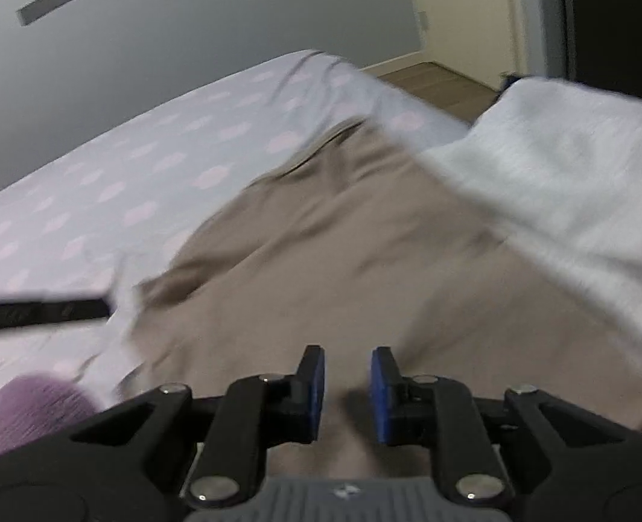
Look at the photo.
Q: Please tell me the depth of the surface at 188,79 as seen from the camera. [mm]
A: 1842
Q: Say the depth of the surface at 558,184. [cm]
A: 25.1
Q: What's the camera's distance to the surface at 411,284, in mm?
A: 211
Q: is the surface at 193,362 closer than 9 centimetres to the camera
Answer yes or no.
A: No.
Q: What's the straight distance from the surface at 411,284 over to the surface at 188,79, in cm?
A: 193.8
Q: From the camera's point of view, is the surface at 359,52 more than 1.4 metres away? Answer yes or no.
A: Yes.
